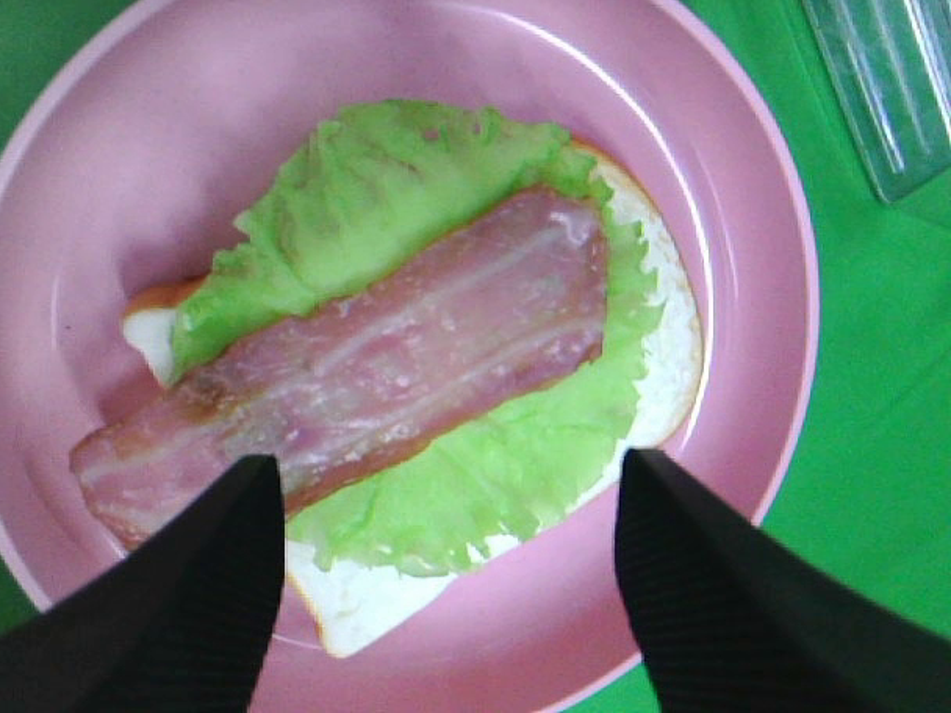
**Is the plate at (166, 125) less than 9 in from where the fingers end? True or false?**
true

